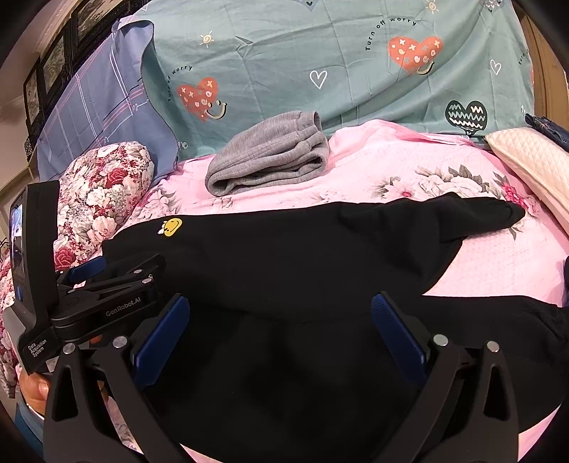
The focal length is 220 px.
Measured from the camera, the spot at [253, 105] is 499 millimeters away.
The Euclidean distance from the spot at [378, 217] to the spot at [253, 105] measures 447 millimeters.
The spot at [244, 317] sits 195 millimeters from the camera.
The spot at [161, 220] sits 372 millimeters from the camera.
